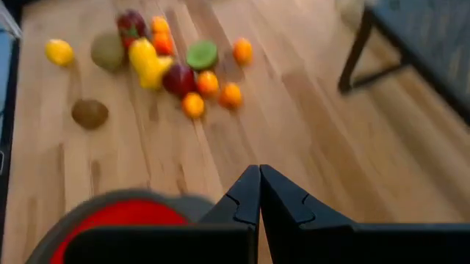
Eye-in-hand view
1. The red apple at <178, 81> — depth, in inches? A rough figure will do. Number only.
13
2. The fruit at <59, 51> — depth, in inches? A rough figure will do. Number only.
17
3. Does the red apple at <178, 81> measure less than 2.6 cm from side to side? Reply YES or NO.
NO
